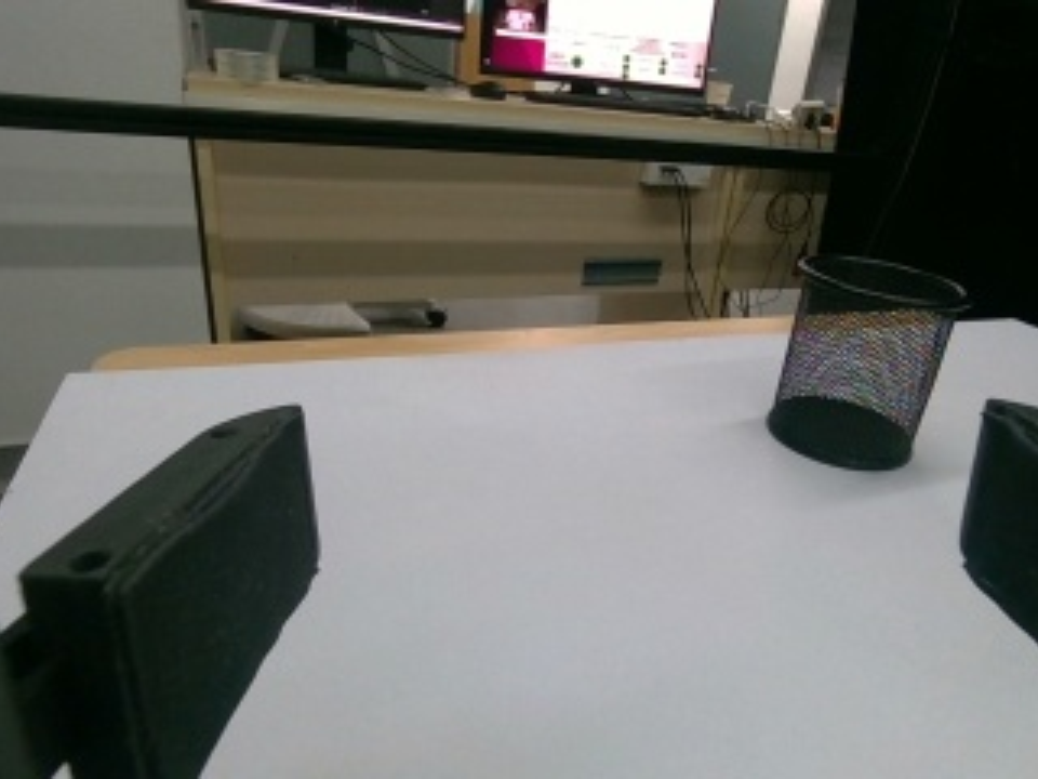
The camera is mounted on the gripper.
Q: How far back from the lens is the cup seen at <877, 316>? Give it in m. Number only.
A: 0.349
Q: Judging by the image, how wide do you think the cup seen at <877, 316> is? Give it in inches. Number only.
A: 3.0
